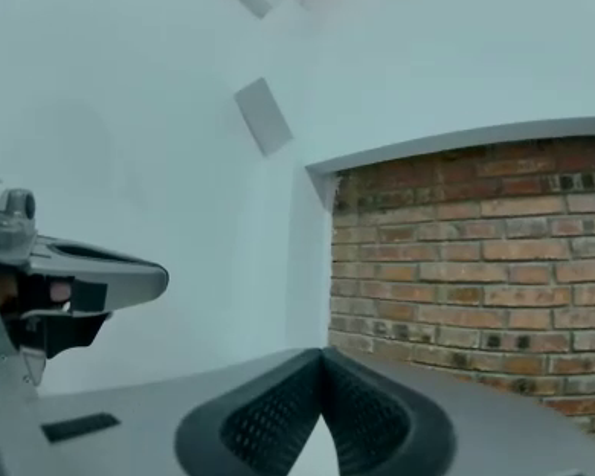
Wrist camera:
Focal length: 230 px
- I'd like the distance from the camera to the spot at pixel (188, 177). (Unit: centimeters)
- 60 cm
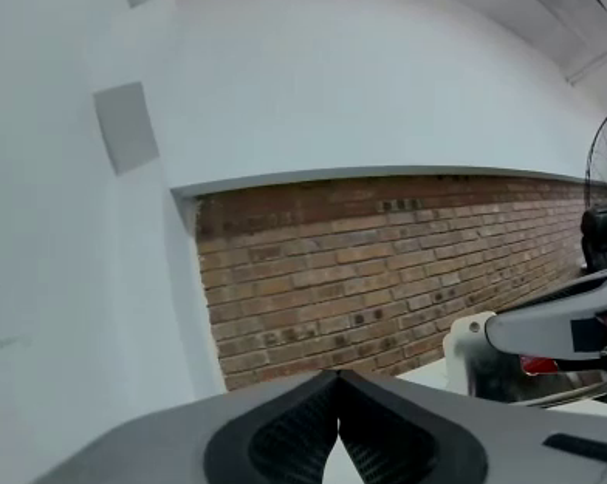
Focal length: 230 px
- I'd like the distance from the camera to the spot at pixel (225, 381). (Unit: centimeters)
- 72 cm
